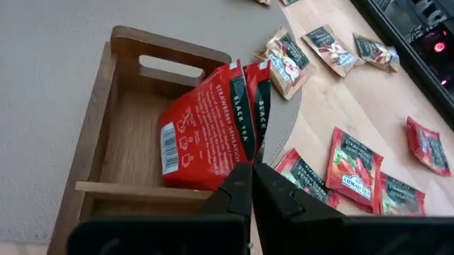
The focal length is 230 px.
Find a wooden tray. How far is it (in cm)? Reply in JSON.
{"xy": [147, 95], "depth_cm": 16.8}
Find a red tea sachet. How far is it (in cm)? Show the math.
Position in the image: (294, 168)
Opposite edges: (283, 158), (338, 202)
Size in pixels = sqrt((338 - 283)^2 + (202 - 158)^2) = 70 px
Actual size ≈ 6.7 cm
Depth = focal length * actual size / size in pixels = 230 * 6.7 / 70 = 22.0 cm
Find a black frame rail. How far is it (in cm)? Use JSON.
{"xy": [424, 78], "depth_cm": 35.3}
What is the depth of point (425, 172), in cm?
28.3
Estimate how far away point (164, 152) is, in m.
0.136
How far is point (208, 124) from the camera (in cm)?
12.4
